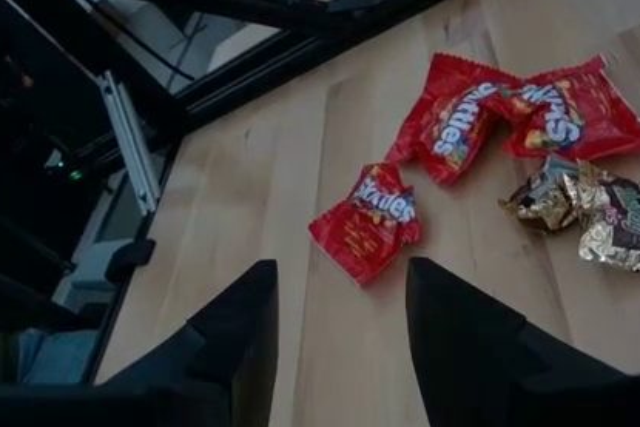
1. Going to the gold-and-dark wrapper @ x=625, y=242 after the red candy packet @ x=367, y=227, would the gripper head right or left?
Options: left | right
right
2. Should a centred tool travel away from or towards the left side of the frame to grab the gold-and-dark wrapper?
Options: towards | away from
away from
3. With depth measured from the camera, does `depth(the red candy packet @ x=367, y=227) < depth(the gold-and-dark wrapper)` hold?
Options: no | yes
no
